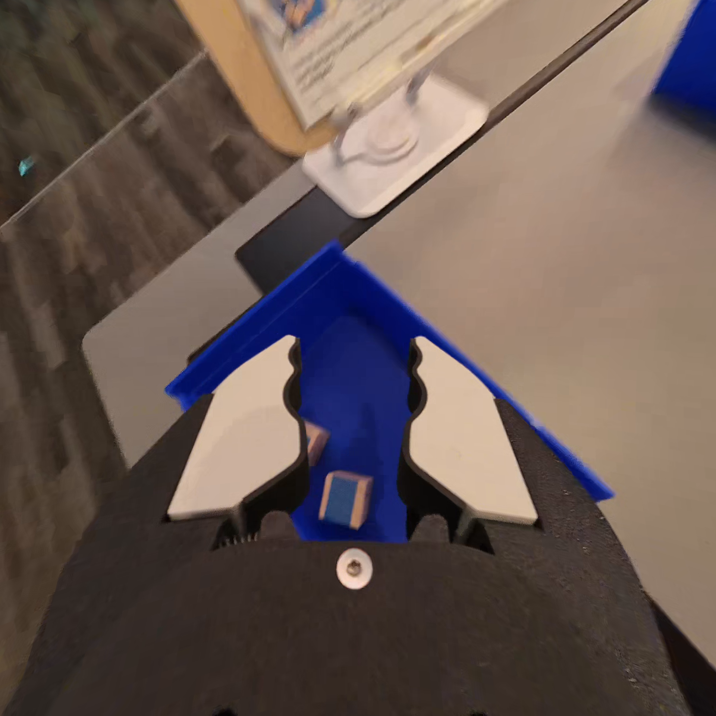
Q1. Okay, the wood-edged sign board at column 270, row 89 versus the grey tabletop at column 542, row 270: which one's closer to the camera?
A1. The wood-edged sign board.

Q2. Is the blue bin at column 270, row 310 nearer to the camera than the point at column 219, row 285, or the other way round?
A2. The blue bin at column 270, row 310.

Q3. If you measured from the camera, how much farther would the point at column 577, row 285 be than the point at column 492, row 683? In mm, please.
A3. 277 mm.

